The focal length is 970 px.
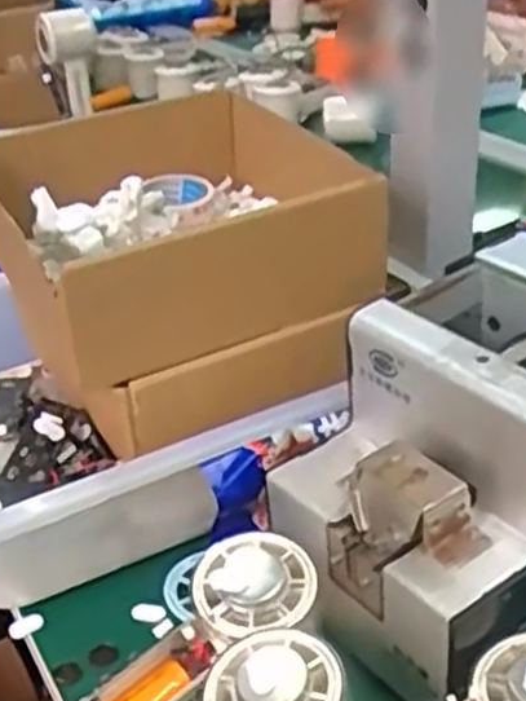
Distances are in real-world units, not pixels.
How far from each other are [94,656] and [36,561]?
0.056m

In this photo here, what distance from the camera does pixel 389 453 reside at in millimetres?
436

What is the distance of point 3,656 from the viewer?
3.642 feet

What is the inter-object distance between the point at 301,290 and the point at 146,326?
0.088 meters

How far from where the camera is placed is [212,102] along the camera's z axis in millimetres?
646

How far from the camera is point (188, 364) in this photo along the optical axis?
1.644ft

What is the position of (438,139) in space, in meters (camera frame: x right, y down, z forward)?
(0.103, -0.124, 0.578)

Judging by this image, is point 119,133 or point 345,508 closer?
point 345,508

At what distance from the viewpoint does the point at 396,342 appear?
44.6 centimetres

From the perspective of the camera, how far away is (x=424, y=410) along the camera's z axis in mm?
440

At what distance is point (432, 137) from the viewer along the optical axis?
1.882ft

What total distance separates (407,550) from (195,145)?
0.344 m

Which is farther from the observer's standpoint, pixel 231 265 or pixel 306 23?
pixel 306 23

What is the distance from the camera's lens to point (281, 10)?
155.8cm

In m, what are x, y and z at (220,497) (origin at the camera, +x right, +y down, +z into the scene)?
(-0.022, 0.074, 0.486)

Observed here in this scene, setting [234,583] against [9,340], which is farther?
[9,340]

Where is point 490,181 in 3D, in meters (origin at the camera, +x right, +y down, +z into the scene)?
(0.278, -0.206, 1.209)

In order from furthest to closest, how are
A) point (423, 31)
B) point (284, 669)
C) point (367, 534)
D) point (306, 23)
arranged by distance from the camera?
1. point (306, 23)
2. point (423, 31)
3. point (367, 534)
4. point (284, 669)

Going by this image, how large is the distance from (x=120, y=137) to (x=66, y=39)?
52.2 centimetres

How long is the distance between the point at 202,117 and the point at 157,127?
0.033 metres

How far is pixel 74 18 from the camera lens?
3.622 ft

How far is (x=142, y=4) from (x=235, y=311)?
1359mm

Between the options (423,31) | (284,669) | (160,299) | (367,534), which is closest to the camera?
(284,669)
